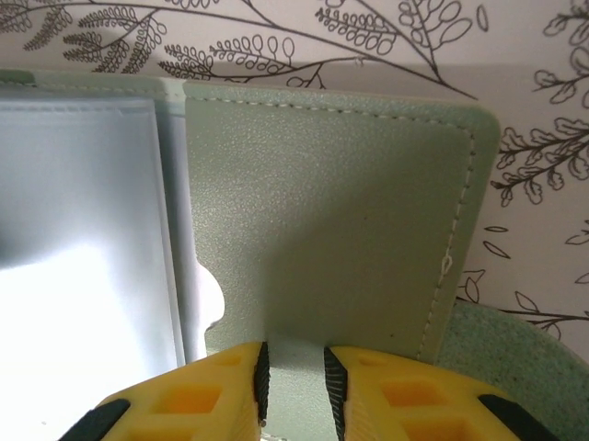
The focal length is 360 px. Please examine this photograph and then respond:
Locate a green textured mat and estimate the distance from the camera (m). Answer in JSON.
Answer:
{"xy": [525, 367], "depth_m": 0.076}

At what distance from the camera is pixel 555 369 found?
0.074 meters

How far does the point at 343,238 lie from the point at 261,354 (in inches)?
1.37

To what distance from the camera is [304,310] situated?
0.277 feet

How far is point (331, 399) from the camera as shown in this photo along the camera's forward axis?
0.291 ft

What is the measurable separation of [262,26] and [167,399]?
7.2 cm

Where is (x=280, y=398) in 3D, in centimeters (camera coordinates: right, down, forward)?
(-0.5, 5.0, 10.1)

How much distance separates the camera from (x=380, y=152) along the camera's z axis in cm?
6.5

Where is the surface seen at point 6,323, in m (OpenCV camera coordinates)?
(-0.101, 0.036, 0.123)

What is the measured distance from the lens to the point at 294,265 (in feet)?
0.264

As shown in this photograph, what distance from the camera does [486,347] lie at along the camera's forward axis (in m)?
0.077

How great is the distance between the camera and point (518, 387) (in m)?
0.078

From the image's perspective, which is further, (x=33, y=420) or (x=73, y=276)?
(x=33, y=420)

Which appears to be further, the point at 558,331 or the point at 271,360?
the point at 271,360

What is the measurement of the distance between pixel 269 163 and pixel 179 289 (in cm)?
4.6

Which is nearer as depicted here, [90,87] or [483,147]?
[483,147]

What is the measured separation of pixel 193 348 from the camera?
0.343 ft

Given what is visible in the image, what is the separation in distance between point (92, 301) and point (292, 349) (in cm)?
6.2
